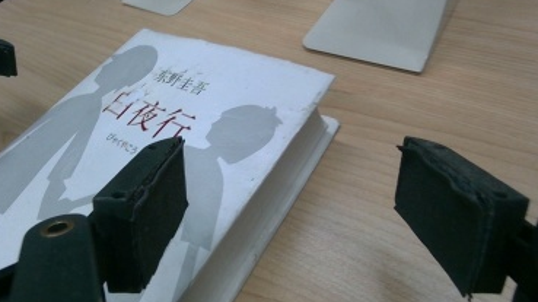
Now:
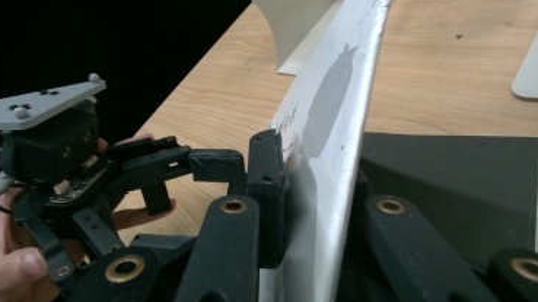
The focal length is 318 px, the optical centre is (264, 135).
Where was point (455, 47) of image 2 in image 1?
[277, 5]
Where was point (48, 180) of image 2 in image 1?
out of view
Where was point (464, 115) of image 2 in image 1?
hidden
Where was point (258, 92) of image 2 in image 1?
[97, 19]
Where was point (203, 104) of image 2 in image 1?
[31, 24]
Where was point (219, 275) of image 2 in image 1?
on the gripper
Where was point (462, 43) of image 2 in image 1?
[283, 2]
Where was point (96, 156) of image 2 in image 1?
out of view
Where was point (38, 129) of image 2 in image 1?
out of view
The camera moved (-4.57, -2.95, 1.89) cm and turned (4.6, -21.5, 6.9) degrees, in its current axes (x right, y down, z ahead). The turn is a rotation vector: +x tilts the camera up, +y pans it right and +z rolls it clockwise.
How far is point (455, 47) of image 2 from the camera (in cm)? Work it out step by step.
Match in image 1: (277, 5)
Lens distortion: small
With the camera's turn undone = (277, 5) rotated by (-4.6, 21.5, -6.9) degrees = (386, 17)
Shift in x = 386 - 455 = -69 px
Pixels from centre = 386 - 264 = 122 px
Depth = (focal length × move right - pixels from centre × move ahead) / shift = (318 × (-4.57) - 122 × 1.89) / (-69) = (-1453.26 - 230.58) / (-69) = -1683.84 / (-69) = 24.4 cm
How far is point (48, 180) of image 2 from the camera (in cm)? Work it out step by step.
Match in image 1: out of view, so can't triangulate
Depth by eye ≈ 18.3 cm
